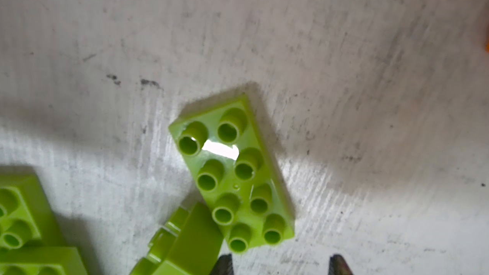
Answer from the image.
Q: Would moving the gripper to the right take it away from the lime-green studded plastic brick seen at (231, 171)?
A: Yes.
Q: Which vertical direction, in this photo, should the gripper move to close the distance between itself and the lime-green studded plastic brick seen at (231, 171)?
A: Up.
